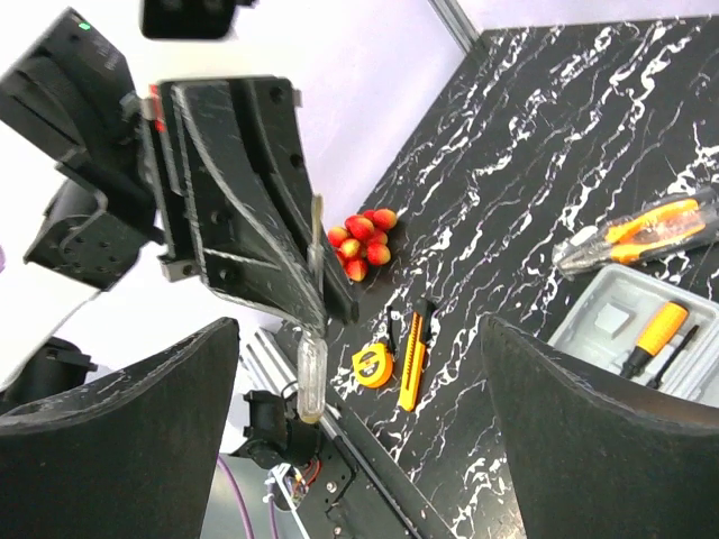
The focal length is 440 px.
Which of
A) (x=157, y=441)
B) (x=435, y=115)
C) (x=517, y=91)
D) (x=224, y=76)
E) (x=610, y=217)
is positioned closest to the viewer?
(x=157, y=441)

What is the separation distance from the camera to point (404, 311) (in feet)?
2.203

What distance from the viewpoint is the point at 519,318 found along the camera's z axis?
545 mm

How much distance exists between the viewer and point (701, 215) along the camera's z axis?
44.9cm

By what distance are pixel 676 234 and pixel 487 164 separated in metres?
0.305

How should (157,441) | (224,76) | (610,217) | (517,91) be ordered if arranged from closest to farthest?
(157,441) → (224,76) → (610,217) → (517,91)

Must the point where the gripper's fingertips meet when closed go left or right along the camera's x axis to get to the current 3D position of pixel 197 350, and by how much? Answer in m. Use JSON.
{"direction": "left", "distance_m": 0.041}

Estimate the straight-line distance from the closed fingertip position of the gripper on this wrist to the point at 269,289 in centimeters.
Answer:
7.0

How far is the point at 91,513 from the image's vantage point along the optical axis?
7.0 centimetres

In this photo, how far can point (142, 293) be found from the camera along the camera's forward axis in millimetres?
761

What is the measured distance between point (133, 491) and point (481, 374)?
1.666 ft

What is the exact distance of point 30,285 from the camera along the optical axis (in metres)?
0.300

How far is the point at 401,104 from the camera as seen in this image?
0.875 metres

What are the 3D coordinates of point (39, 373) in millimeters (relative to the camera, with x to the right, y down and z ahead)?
(-318, 97, 427)

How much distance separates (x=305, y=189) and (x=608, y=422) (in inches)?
6.57

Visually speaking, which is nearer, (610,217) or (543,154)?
(610,217)

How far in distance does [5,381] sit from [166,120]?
0.311m

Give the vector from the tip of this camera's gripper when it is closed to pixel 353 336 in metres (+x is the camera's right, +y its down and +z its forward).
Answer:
(-0.016, 0.082, 0.574)

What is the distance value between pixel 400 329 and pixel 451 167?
0.956ft

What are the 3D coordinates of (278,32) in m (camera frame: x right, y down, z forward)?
(-0.139, -0.394, 0.709)

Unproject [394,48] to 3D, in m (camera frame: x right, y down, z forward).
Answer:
(0.058, -0.424, 0.822)

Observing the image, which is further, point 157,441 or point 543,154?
point 543,154

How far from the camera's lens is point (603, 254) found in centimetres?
49.2

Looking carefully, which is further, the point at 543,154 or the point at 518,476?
the point at 543,154

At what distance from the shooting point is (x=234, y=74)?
0.206m

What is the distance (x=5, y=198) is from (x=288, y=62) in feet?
1.514

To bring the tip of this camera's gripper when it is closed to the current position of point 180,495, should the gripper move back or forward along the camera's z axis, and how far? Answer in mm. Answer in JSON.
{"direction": "back", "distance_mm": 48}
